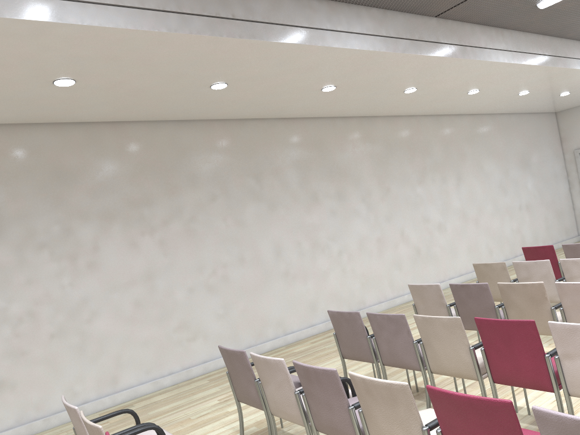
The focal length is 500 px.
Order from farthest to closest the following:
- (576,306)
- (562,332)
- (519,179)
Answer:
(519,179)
(576,306)
(562,332)

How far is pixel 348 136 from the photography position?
353 inches

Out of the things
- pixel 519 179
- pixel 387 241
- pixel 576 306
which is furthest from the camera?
pixel 519 179

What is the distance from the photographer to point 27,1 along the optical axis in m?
3.49

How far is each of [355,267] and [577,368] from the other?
5.61m

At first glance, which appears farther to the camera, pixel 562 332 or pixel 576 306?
pixel 576 306

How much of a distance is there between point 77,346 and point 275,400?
3.35 meters

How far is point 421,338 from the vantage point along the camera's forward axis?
420cm

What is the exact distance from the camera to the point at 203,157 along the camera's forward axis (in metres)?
7.23

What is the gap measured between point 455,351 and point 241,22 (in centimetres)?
333

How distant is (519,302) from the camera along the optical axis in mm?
4666

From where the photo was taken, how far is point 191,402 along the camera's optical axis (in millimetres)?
5677

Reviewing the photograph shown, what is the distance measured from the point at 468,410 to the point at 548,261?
3.96m

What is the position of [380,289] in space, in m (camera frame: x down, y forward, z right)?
(1.27, 8.98, 1.63)

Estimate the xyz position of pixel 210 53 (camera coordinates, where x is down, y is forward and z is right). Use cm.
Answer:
(-155, 472, -74)

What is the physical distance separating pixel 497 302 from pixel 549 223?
19.3 feet

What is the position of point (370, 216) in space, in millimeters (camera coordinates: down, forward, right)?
(-24, 9048, 1454)

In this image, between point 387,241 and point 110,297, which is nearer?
point 110,297

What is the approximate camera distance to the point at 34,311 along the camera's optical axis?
5753mm

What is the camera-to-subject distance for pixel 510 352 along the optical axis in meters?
3.46

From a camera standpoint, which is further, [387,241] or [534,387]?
[387,241]

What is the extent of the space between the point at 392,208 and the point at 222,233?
143 inches

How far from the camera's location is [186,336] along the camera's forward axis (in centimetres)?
677
